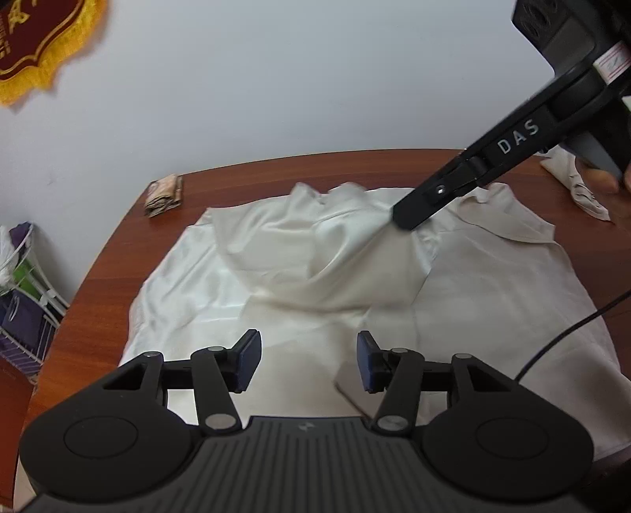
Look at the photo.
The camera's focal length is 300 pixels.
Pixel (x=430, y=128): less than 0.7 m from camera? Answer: Yes.
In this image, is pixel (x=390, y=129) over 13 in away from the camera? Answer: Yes.
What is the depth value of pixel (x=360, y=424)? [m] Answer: Approx. 0.059 m.
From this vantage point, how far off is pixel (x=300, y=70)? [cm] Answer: Approx. 49.4 cm.
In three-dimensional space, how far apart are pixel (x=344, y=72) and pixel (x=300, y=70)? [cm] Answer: Approx. 8.8 cm.
